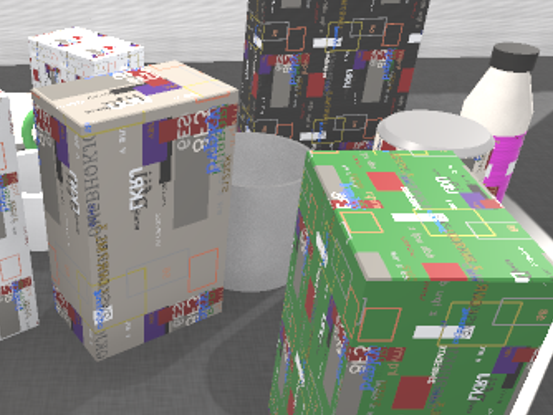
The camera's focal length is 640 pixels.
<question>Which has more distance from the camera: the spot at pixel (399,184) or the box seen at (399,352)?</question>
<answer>the spot at pixel (399,184)</answer>
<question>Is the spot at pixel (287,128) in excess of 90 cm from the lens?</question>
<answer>no</answer>
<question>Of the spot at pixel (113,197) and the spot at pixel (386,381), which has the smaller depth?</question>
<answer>the spot at pixel (386,381)</answer>
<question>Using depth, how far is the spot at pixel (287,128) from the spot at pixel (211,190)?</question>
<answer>29.4 cm</answer>
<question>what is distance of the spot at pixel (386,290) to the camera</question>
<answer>21.2 cm</answer>
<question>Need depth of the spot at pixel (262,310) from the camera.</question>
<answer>45.0 cm</answer>
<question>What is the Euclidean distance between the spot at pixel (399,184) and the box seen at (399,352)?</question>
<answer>7.2 cm</answer>
